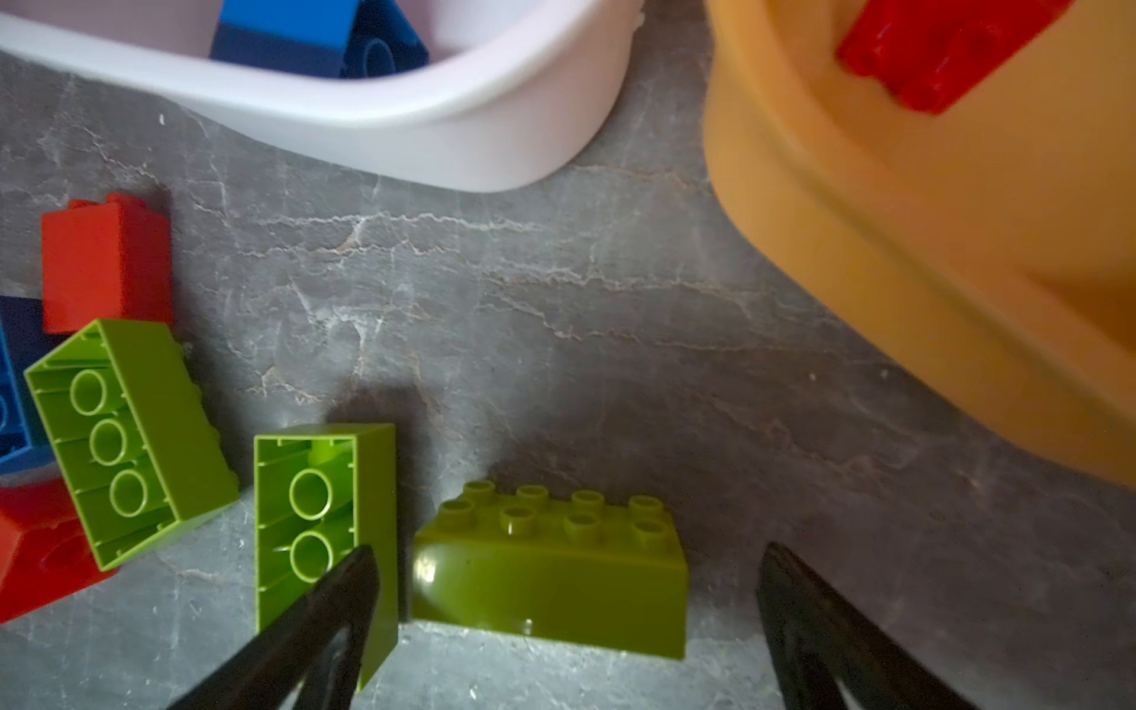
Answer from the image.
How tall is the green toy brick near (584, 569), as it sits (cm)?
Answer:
3.2 cm
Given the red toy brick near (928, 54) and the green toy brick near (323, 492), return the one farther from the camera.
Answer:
the green toy brick
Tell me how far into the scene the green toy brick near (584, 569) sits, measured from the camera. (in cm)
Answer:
8.9 cm
